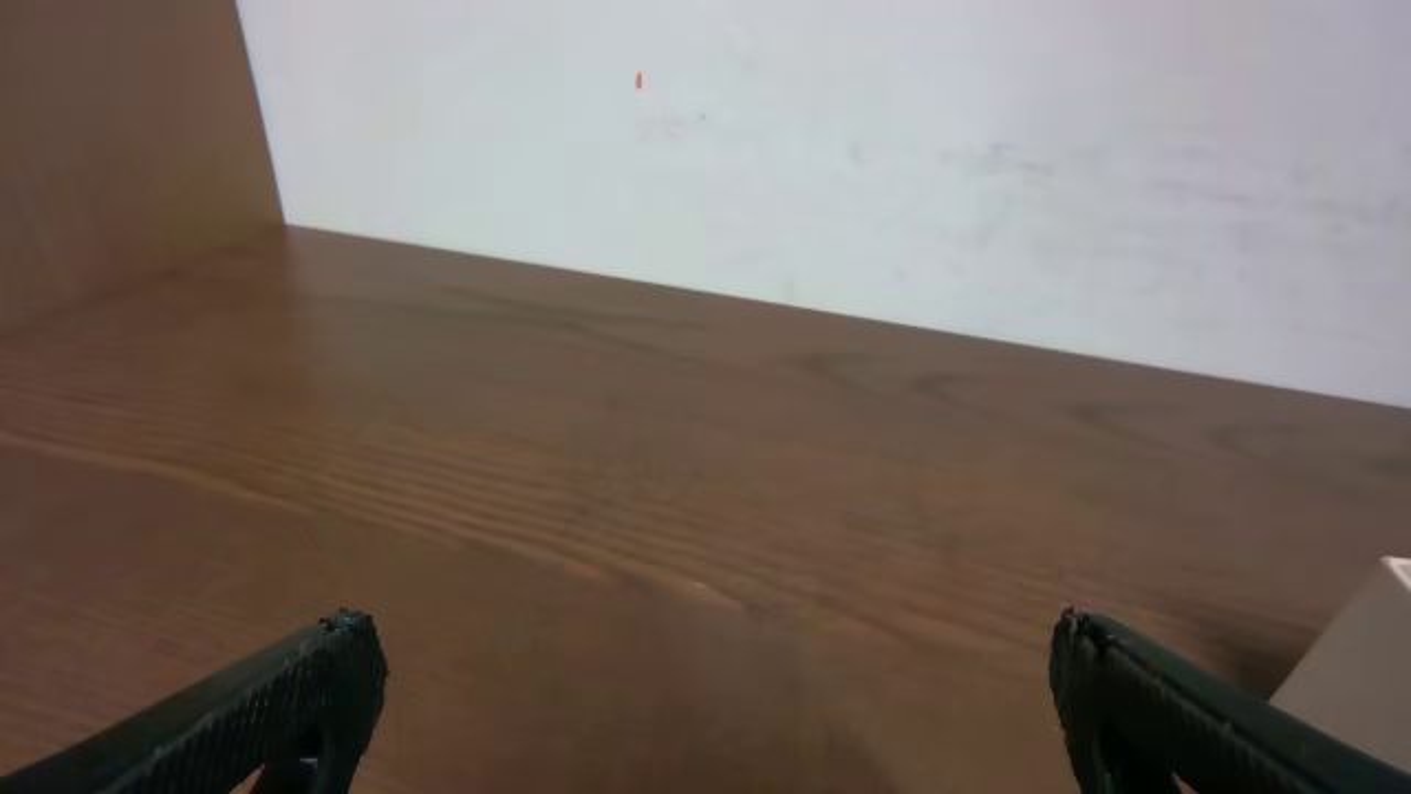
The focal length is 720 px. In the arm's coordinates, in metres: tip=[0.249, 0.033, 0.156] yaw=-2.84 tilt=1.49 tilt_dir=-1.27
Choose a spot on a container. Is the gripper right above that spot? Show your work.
Container: at (1365, 664)
Going straight down, the gripper lands: below the picture
Gap right in the picture ≈ 0.225 m
Gap up in the picture ≈ 0.092 m
Picture right, in the arm's axes = (cos(yaw), sin(yaw)) = (cos(-2.84), sin(-2.84)) = (-0.955, -0.297)
Picture up, in the arm's axes = (-sin(yaw), cos(yaw)) = (0.297, -0.955)
Move = gap right × picture right + gap up × picture up = 0.225 × (-0.955, -0.297) + 0.092 × (0.297, -0.955) = (-0.188, -0.155) m
Target = tip + move = (0.249, 0.033) + (-0.188, -0.155) = (0.061, -0.122) m
Length of the move = √((-0.188)² + (-0.155)²) = 0.244 m
Lined up (within 0.02 m)? 0.244 ≥ 0.02, so no
